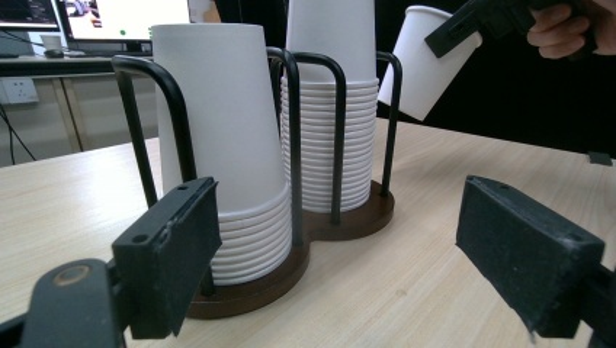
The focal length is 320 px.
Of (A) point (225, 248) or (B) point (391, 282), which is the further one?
(B) point (391, 282)

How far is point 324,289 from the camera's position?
18.8 cm

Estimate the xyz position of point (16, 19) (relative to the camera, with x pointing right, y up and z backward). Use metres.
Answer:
(-1.250, 0.665, -1.347)

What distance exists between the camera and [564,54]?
11.35 inches

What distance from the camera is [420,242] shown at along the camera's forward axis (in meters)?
0.23

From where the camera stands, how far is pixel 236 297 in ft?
0.54

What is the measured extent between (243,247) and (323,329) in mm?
59

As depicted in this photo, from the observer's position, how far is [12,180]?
34.1cm

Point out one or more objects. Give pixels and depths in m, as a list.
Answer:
- two-bay cup holder (291, 261): 0.193 m

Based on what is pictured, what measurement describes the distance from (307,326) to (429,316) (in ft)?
0.22

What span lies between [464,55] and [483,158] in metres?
0.16

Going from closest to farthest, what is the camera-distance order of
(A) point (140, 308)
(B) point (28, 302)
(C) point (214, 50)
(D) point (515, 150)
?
(A) point (140, 308), (C) point (214, 50), (B) point (28, 302), (D) point (515, 150)

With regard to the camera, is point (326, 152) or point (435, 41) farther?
point (435, 41)

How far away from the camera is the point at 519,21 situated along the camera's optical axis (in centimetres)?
26.3

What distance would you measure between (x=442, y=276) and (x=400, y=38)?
0.22 meters

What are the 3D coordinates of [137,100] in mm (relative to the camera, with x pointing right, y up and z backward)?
(-809, 349, -1481)

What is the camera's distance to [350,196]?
246 mm

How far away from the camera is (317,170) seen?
23.5 centimetres
